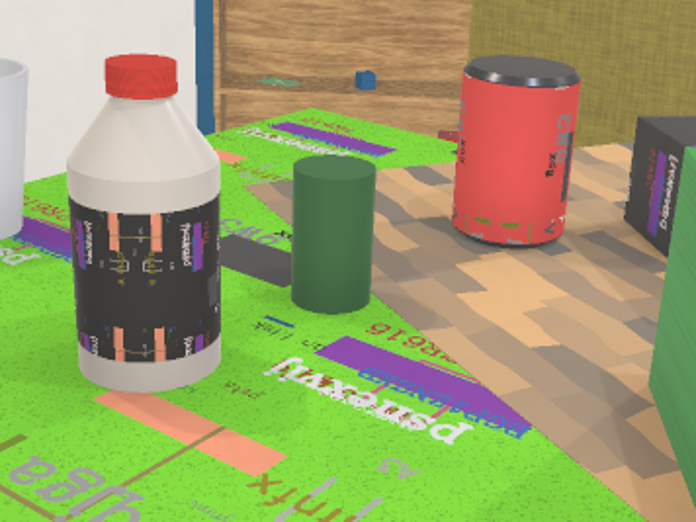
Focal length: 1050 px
The can at pixel (515, 149) is at a depth of 63 centimeters.
The surface at (81, 360) appears at a camera distance of 50 centimeters.
The segment joining the can at pixel (515, 149) and the cylinder at pixel (333, 233) has a length of 15 centimeters.
Between the bottle at pixel (145, 235) and the cylinder at pixel (333, 233), the one that lies farther from the camera is the cylinder.
From the viewpoint, the surface at (436, 122) is farther than the surface at (221, 178) by approximately 168 centimeters.
